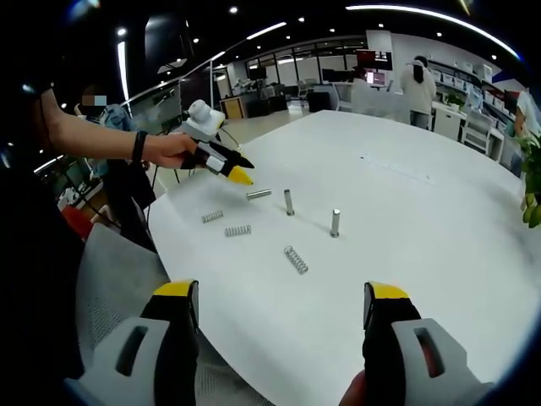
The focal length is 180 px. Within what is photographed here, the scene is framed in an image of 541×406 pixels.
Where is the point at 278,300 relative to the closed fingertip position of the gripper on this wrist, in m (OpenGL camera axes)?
(-0.003, -0.072, -0.106)

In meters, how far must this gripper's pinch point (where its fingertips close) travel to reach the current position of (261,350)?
0.137

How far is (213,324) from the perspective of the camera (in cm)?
21.1

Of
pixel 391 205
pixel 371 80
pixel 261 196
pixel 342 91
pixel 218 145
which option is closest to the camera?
pixel 391 205

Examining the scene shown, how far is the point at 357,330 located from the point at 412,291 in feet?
0.341

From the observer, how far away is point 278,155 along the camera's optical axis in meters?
0.591

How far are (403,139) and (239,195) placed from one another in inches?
27.19

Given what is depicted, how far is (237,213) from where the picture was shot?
15.51 inches

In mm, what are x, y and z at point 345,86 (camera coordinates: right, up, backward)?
(922, 1638, -1918)

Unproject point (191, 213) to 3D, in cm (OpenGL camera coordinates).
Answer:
(-22.4, -1.8, -42.8)

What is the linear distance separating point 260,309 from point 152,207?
1.648ft

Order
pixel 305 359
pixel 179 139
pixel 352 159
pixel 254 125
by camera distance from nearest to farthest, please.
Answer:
pixel 305 359 < pixel 179 139 < pixel 352 159 < pixel 254 125

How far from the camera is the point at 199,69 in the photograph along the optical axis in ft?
1.512

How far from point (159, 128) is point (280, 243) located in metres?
6.354

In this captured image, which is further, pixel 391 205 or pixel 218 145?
pixel 218 145

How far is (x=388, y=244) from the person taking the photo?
26.2 centimetres

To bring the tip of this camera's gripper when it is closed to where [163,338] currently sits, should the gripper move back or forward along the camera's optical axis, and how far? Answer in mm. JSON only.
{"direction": "back", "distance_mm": 78}

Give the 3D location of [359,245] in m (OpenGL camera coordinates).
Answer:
(0.138, -0.066, -0.276)

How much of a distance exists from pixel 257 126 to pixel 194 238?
4001 mm

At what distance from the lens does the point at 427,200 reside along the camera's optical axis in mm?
311

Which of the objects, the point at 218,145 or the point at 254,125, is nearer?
the point at 218,145

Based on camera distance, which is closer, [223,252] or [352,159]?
[223,252]

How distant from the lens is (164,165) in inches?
12.04

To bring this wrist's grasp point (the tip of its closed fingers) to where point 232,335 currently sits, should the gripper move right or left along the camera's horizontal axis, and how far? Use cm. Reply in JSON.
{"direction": "left", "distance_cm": 6.8}

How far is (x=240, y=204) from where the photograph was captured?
41.9 cm

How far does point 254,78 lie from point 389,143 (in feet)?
17.267

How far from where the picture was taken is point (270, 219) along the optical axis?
36.3 cm
